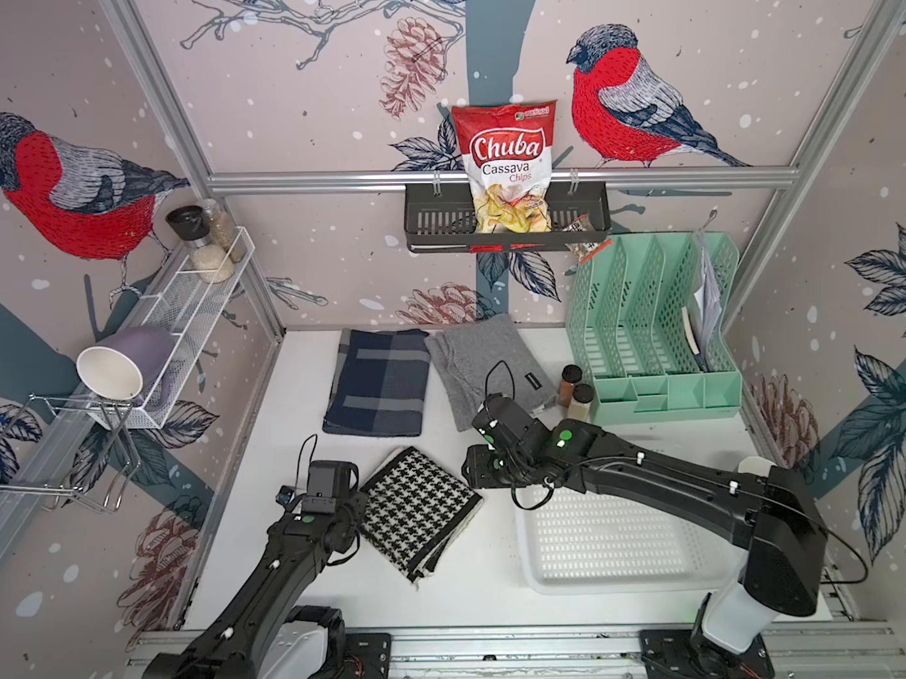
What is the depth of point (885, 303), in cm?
76.5
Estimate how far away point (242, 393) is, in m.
1.149
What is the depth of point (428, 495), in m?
0.885
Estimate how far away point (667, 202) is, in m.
1.031
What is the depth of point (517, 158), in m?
0.832
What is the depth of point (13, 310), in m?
0.587
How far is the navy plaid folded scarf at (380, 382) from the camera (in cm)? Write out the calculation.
Opposite edges: (333, 377), (427, 386)
True size ≈ 22.8 cm
Size in pixels = √((427 - 333)² + (386 - 377)²) = 94 px
Focal length ≈ 460 px
Distance = focal length × true size / size in pixels = 460 × 22.8 / 94 = 111.6 cm
